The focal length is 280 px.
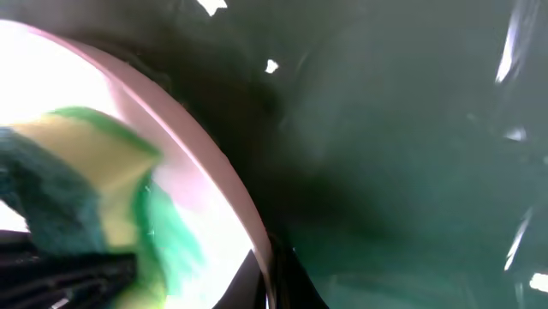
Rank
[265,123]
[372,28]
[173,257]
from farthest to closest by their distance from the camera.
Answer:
[173,257] > [265,123] > [372,28]

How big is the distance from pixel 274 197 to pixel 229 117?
3.0 centimetres

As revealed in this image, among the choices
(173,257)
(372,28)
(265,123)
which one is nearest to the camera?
(372,28)

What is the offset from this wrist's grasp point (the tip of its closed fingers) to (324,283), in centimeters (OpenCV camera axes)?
(1.9, 1.1, 0.2)

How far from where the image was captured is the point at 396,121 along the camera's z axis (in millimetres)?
67

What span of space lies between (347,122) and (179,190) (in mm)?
65

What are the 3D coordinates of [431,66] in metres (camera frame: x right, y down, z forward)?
(0.035, -0.019, 0.060)

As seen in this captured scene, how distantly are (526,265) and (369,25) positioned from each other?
6.8 centimetres

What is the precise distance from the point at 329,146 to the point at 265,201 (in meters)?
0.031

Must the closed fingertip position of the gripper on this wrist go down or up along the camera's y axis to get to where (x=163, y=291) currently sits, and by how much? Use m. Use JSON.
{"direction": "down", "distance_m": 0.028}

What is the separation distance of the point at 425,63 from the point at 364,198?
38 millimetres

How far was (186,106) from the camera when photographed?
0.306ft

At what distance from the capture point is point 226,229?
100 millimetres

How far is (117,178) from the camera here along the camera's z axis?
0.091m

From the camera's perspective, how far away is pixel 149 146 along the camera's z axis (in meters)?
0.101

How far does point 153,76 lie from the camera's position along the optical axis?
9.3 cm

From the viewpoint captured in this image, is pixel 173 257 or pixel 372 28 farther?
pixel 173 257

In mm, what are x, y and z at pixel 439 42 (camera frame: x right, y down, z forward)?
(36, -23, 58)

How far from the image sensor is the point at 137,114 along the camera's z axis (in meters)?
0.098

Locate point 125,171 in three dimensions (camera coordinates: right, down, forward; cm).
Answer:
(-5.0, 0.6, 9.4)

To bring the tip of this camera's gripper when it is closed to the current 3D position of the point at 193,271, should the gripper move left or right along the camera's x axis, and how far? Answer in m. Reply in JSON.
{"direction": "left", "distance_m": 0.032}

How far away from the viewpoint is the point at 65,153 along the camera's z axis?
3.39 inches

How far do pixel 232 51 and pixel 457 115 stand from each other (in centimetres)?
5.9

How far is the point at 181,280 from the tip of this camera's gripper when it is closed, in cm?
5.2

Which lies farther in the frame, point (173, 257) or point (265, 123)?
point (173, 257)

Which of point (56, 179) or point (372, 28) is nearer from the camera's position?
point (372, 28)

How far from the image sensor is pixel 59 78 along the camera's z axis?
104mm
